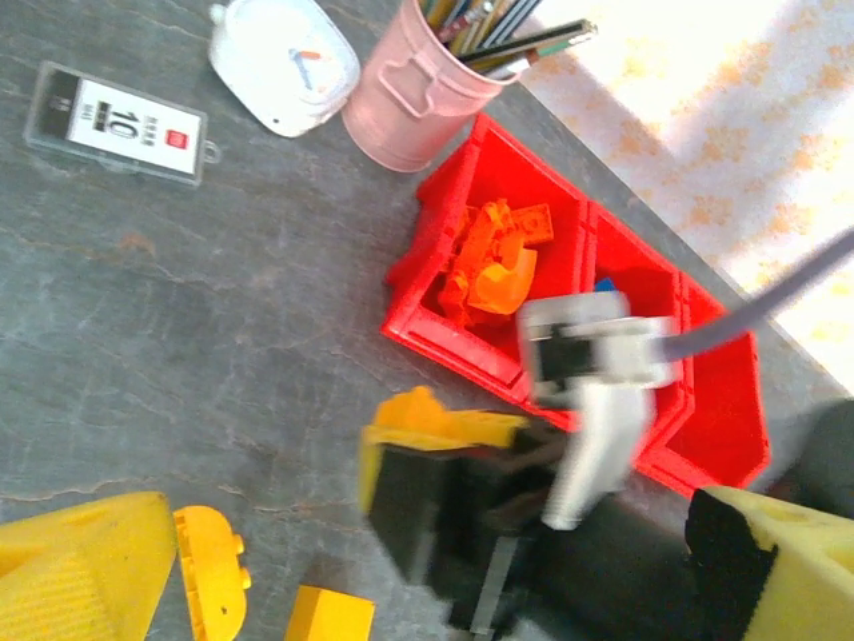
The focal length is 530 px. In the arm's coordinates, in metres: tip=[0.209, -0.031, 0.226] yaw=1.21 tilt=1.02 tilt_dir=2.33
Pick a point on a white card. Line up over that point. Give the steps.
White card: at (118, 123)
Going straight down, the gripper lands at: (193, 541)
Error right in the image: about -0.075 m
Error up in the image: about 0.227 m
Image right, in the arm's axes = (cos(yaw), sin(yaw)) = (cos(1.21), sin(1.21)) = (0.353, 0.936)
Image up, in the arm's axes = (-sin(yaw), cos(yaw)) = (-0.936, 0.353)
Move = error right * image right + error up * image up = -0.075 * (0.353, 0.936) + 0.227 * (-0.936, 0.353) = (-0.239, 0.010) m
New position = tip + move = (0.209, -0.031) + (-0.239, 0.010) = (-0.030, -0.021) m
Distance to move = sqrt((-0.239)^2 + 0.010^2) = 0.239 m
Lined up to begin with (within 0.02 m)? 0.239 >= 0.02, so no
